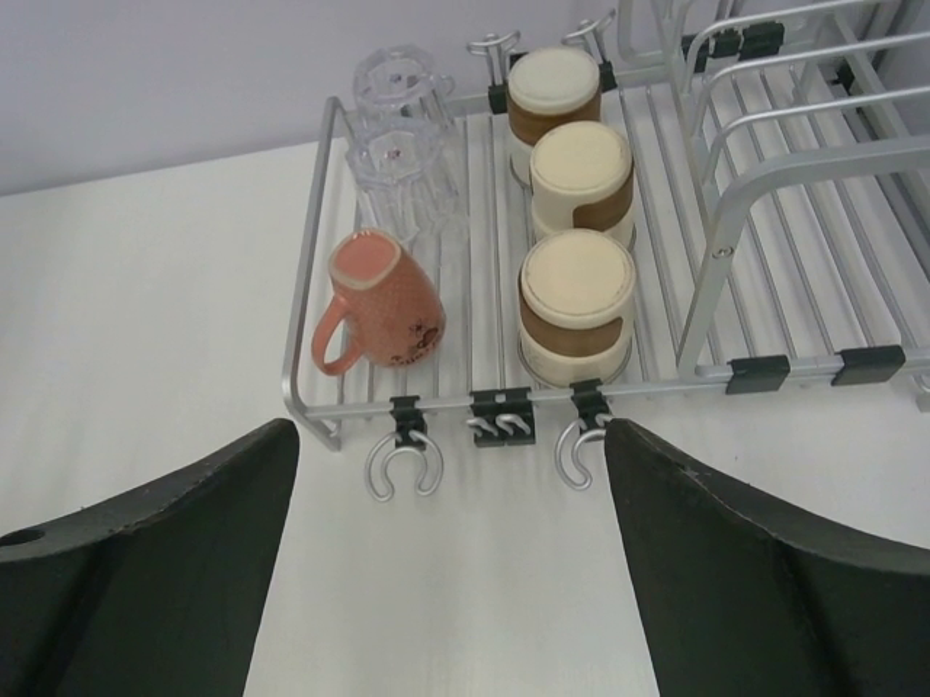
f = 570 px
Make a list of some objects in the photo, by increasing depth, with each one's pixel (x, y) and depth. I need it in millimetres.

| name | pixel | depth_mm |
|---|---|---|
| white lidded jar | [577, 286] | 318 |
| white lidded jar | [581, 173] | 357 |
| pink mug | [394, 314] | 361 |
| clear drinking glass | [407, 189] | 385 |
| white lidded jar | [550, 87] | 399 |
| clear drinking glass | [393, 82] | 431 |
| white metal dish rack | [782, 201] | 469 |

